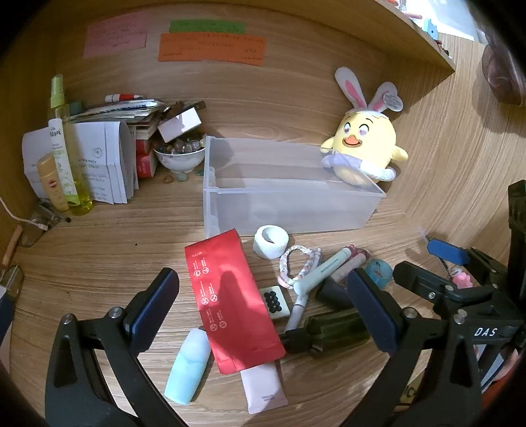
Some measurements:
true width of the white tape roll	4 cm.
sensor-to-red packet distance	15 cm.
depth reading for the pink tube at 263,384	12 cm.
